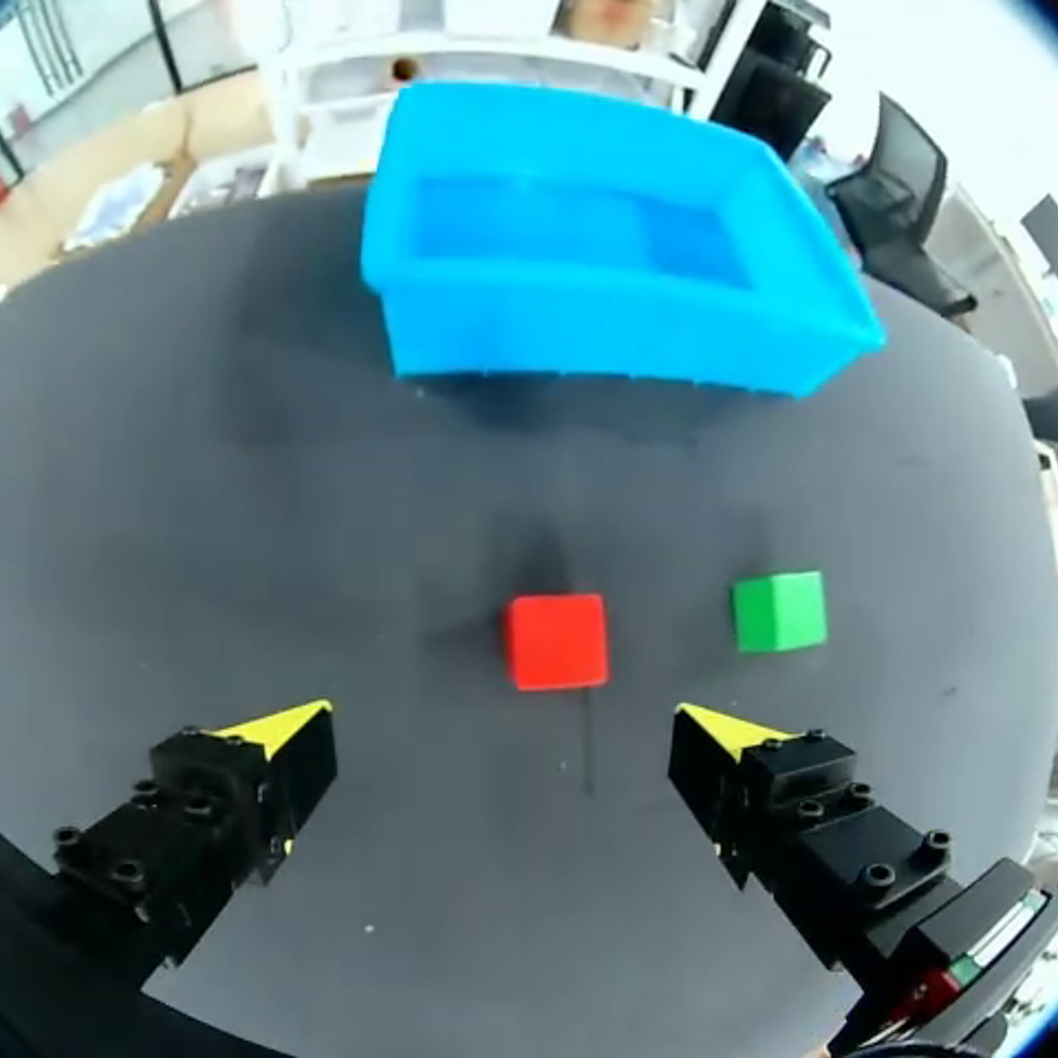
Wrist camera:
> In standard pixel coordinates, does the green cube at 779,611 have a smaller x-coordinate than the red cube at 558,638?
No.
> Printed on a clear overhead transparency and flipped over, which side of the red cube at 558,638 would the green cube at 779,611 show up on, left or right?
Left.
